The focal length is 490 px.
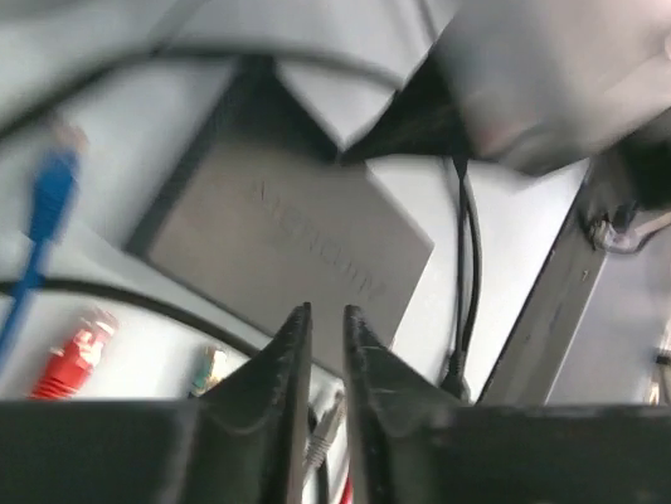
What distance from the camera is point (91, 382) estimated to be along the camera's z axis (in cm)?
20.2

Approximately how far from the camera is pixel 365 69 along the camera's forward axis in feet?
0.968

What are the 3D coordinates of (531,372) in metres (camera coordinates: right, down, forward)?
(0.201, 0.123, 0.501)

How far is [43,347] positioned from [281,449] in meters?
0.158

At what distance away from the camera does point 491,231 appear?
0.420m

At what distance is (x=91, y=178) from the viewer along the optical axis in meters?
0.194

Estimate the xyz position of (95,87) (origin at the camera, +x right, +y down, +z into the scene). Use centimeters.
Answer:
(-9.4, -6.4, 19.1)

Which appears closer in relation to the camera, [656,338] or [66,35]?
[66,35]

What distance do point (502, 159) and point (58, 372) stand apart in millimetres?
183

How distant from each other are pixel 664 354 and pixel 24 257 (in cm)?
101.9

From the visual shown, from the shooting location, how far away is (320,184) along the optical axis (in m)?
0.249

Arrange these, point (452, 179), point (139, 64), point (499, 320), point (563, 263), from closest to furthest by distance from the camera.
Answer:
point (139, 64), point (452, 179), point (499, 320), point (563, 263)

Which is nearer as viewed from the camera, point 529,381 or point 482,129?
point 482,129

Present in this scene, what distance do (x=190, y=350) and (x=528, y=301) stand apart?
36.3 cm

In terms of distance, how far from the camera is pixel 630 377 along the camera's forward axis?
0.771 meters

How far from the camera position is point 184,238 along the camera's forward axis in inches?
8.17

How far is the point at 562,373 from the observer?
0.557 m

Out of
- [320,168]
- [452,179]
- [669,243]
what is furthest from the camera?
[669,243]

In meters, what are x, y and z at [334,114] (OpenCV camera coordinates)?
(-0.001, -0.078, 0.281)

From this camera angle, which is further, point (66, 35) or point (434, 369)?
point (434, 369)

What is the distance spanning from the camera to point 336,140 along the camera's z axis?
10.13 inches

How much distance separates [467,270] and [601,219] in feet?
0.936

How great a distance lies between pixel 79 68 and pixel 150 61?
0.096ft
